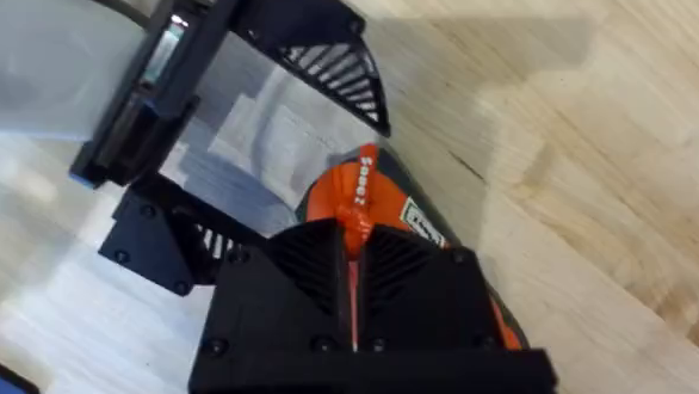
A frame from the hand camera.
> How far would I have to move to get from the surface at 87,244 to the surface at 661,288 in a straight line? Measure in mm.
438 mm
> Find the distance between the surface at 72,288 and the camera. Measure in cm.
35 cm
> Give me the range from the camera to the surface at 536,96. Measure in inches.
12 in
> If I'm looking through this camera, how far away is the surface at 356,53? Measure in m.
0.22 m
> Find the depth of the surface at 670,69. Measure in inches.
11 in
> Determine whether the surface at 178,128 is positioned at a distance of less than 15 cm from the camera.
no
